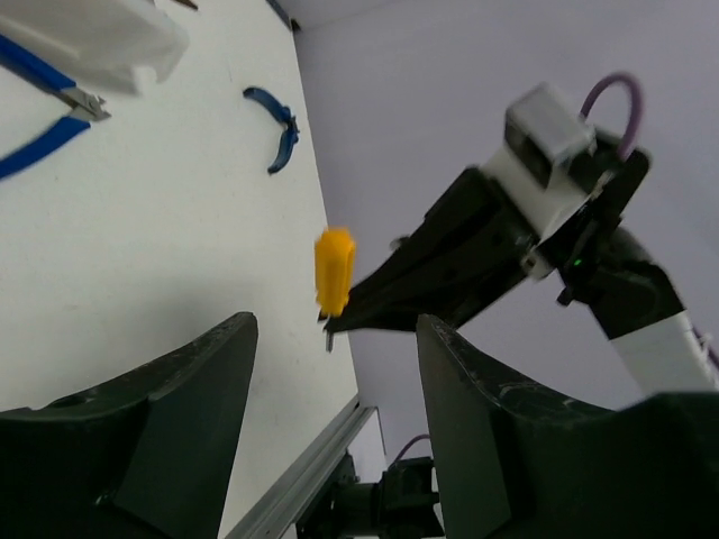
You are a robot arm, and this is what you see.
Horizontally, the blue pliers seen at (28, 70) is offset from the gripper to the left.
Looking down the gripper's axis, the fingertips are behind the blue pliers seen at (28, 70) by 17.9 centimeters.
